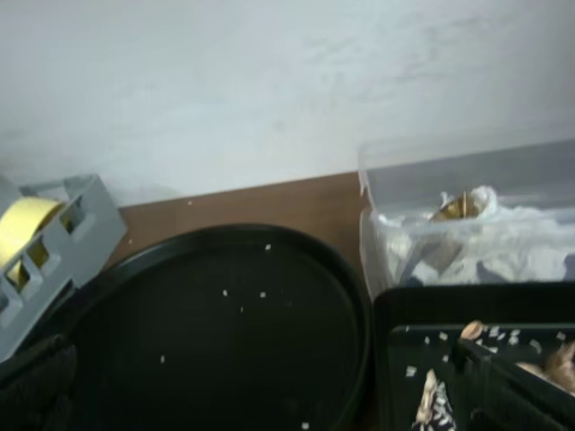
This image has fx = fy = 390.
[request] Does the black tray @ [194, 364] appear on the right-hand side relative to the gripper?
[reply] no
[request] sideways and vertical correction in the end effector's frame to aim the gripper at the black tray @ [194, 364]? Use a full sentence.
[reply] The alignment correction needed for the black tray @ [194, 364] in the gripper frame is 2.5 in to the left and 8.3 in down.
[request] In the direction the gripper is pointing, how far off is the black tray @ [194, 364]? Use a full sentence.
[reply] For the fingertips to be even with the black tray @ [194, 364], the arm must advance 8.1 in.
